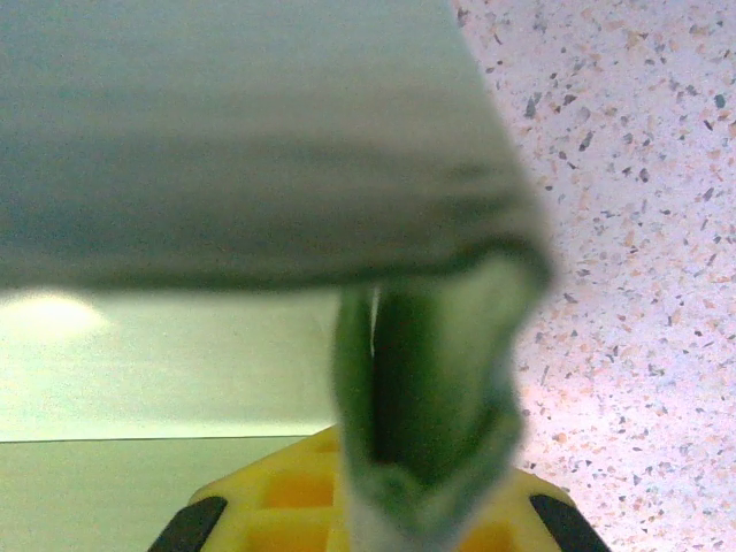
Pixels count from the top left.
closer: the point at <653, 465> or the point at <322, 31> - The point at <322, 31>.
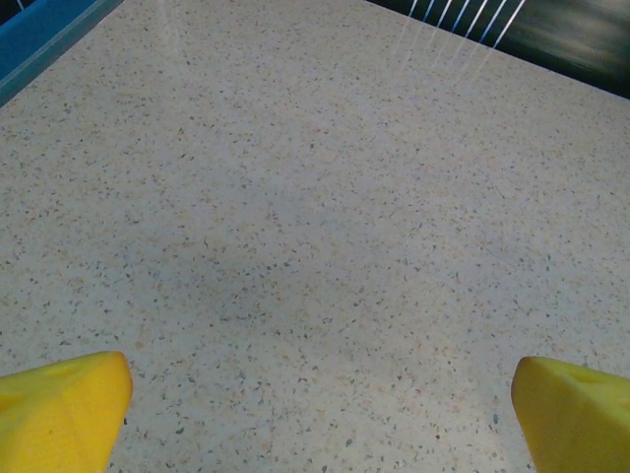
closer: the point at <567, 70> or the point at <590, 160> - The point at <590, 160>.
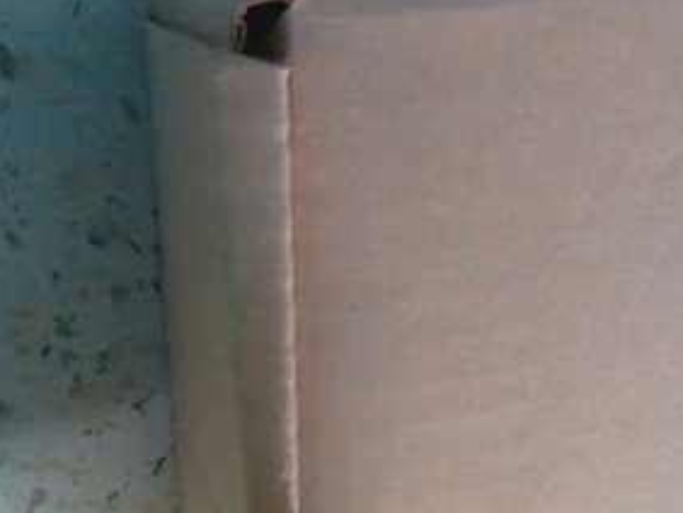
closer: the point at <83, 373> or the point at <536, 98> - The point at <536, 98>.
